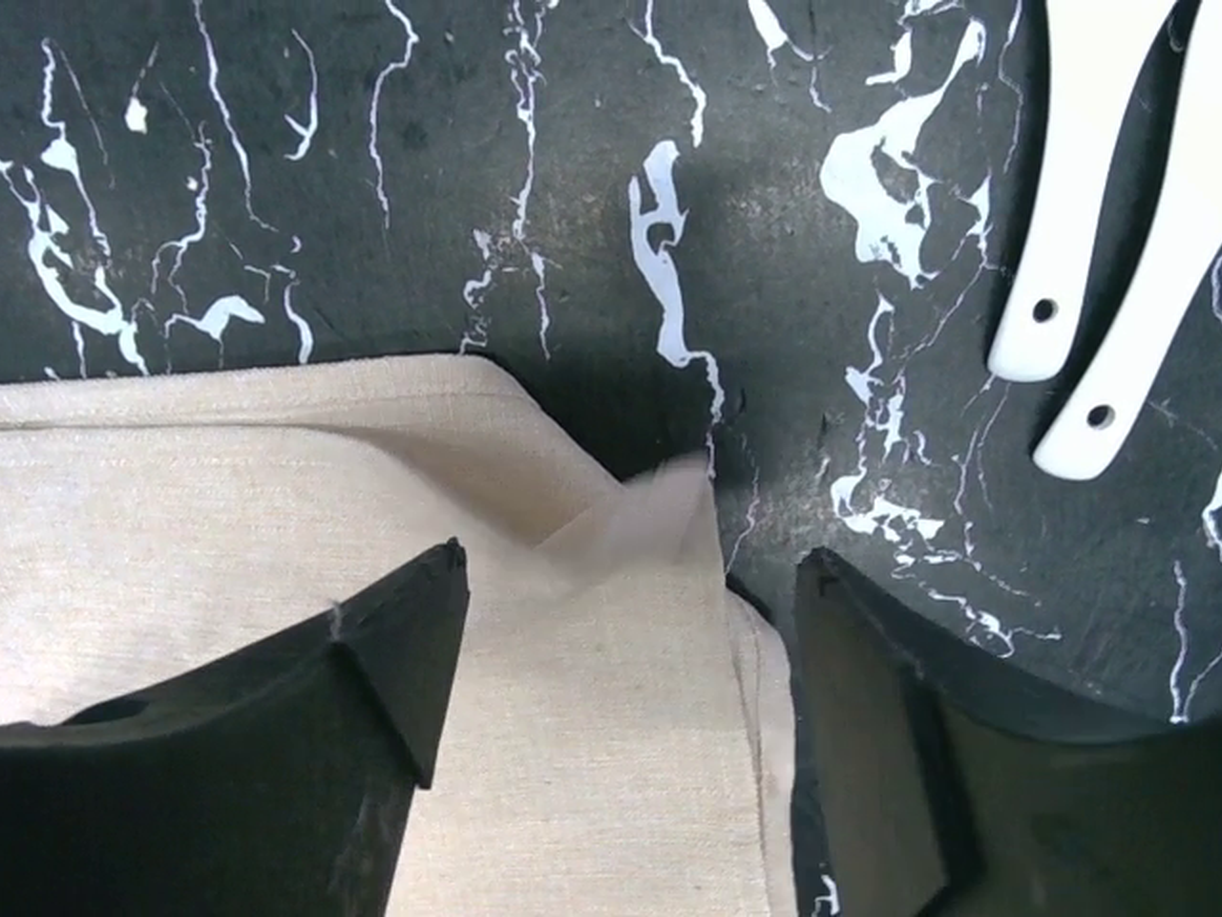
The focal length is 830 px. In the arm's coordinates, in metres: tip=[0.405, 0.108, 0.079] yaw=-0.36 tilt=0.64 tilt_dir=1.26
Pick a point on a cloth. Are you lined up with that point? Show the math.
Cloth: at (113, 524)
Going straight down, the gripper lands at: (645, 475)
Gap right in the image ≈ -0.139 m
Gap up in the image ≈ -0.013 m
Image right, in the arm's axes = (cos(yaw), sin(yaw)) = (cos(-0.36), sin(-0.36)) = (0.936, -0.352)
Image up, in the arm's axes = (-sin(yaw), cos(yaw)) = (0.352, 0.936)
Move = gap right * image right + gap up * image up = -0.139 * (0.936, -0.352) + (-0.013) * (0.352, 0.936) = (-0.135, 0.037) m
New position = tip + move = (0.405, 0.108) + (-0.135, 0.037) = (0.270, 0.145) m
Distance to move = sqrt((-0.135)^2 + 0.037^2) = 0.140 m
Lined up (within 0.02 m)? 0.140 >= 0.02, so no
